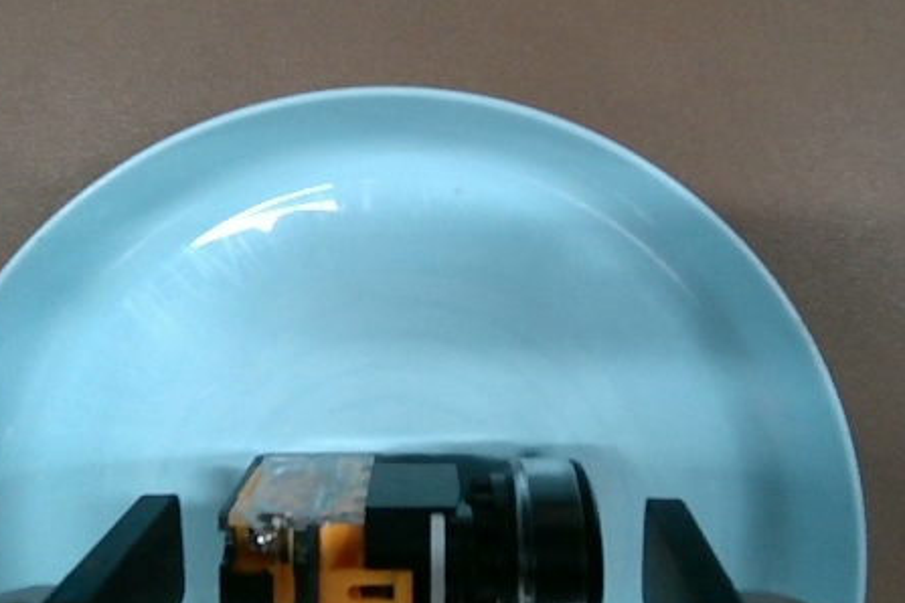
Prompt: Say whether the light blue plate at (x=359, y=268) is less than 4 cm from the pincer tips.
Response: no

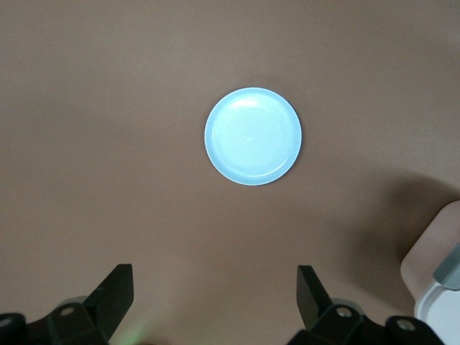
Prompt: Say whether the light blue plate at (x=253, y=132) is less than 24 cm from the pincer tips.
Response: no

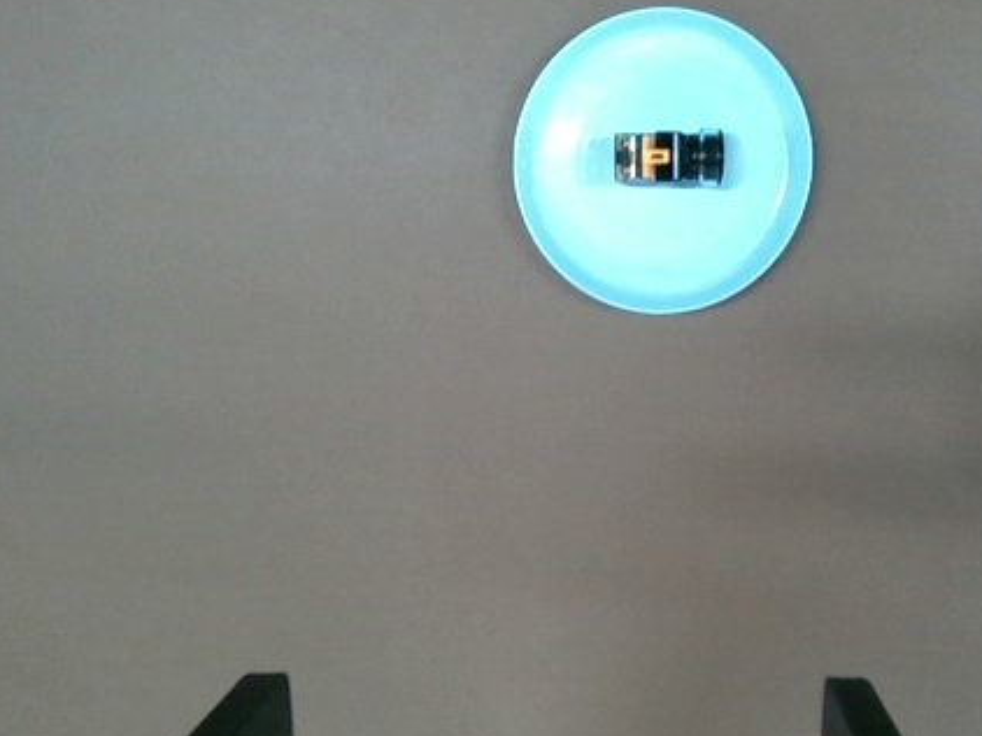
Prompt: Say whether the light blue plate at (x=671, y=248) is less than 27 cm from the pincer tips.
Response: no

